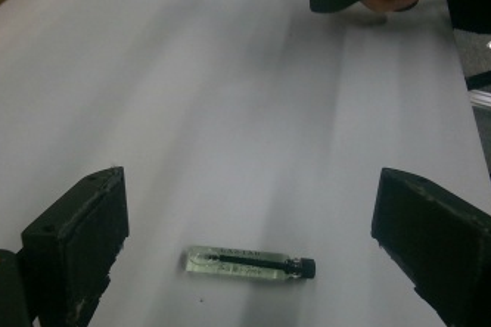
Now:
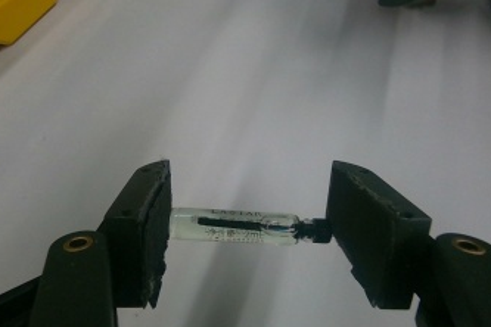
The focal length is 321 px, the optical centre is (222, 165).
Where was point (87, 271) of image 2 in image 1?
on the gripper
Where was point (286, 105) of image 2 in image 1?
[219, 138]
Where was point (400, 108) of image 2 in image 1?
[353, 135]
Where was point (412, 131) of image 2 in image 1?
[367, 162]
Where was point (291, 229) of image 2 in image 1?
moved
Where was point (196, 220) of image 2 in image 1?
moved
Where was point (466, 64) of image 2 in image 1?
[424, 82]
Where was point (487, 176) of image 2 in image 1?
hidden
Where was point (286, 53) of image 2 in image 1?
[222, 79]
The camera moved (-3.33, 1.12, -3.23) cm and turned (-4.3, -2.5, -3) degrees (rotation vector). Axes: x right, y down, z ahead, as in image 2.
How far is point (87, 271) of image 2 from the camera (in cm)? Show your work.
Same point in image 1: it moves with the camera, so can't triangulate
Depth ≈ 5.9 cm
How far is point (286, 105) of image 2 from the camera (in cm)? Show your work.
Same point in image 1: (219, 138)
Lens distortion: small
With the camera's turn undone = (219, 138) rotated by (4.3, 2.5, 3) degrees = (235, 114)
Shift in x = 235 − 286 = -51 px
Pixels from centre = 235 − 222 = 13 px
Depth = (focal length × move right − pixels from centre × move ahead) / shift = (321 × (-3.33) − 13 × (-3.23)) / (-51) = (-1068.93 − (-41.99)) / (-51) = -1026.94 / (-51) = 20.1 cm
